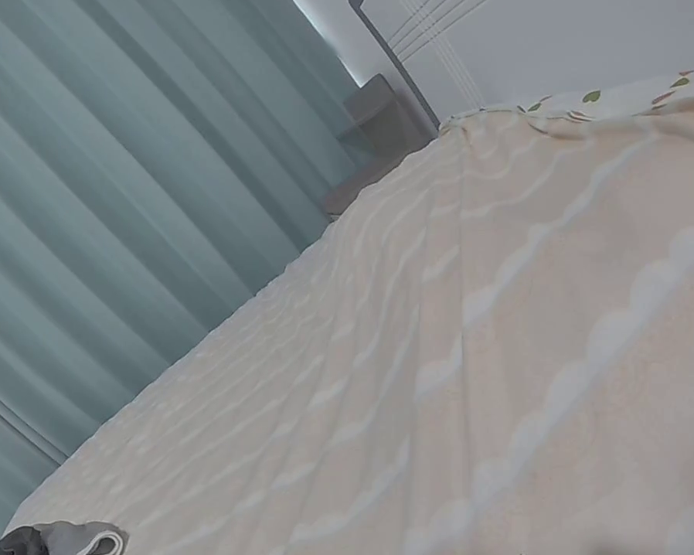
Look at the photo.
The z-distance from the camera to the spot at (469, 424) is 0.185 m.
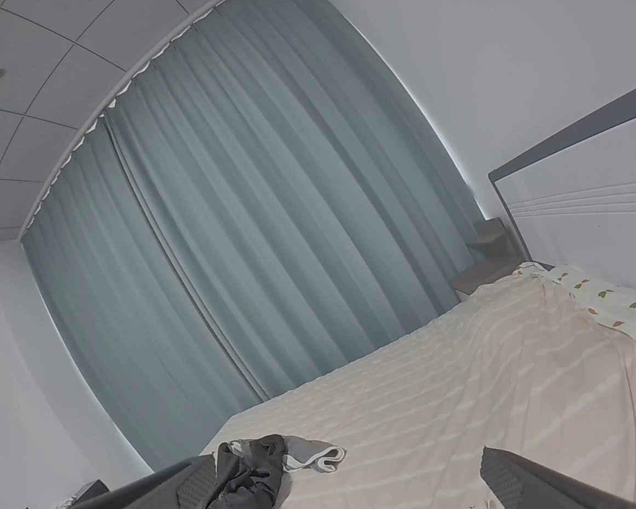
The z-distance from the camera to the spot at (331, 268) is 1.611 m.
